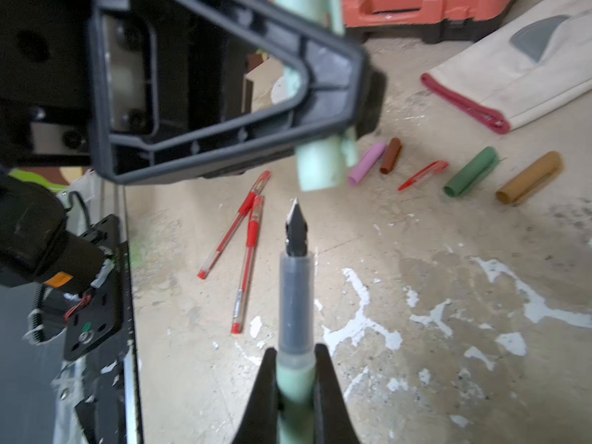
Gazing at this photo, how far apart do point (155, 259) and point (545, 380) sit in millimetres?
373

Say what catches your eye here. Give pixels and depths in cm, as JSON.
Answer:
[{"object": "loose caps", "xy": [471, 171], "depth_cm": 22.8}, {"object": "pale green pen", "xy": [293, 292], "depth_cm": 7.0}, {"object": "pale green cap", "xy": [318, 169], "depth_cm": 6.5}]

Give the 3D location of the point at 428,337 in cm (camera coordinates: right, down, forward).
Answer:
(9.5, 7.8, 18.4)

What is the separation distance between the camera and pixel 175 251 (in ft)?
1.032

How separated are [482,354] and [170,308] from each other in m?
0.281

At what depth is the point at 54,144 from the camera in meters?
0.076

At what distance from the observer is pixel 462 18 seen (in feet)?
1.040

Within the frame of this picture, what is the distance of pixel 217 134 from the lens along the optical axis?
0.225 feet

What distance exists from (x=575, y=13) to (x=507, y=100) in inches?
5.59

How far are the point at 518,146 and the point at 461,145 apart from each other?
0.045m

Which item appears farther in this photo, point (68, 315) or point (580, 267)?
point (68, 315)

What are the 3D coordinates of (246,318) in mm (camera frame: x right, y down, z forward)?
(-47, 85, 236)

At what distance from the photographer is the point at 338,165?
6.6 cm

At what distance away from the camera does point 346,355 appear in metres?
0.195

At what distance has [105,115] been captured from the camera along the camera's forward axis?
72mm

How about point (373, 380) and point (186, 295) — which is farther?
point (186, 295)

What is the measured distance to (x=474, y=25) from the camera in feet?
1.038

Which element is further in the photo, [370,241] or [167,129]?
[370,241]
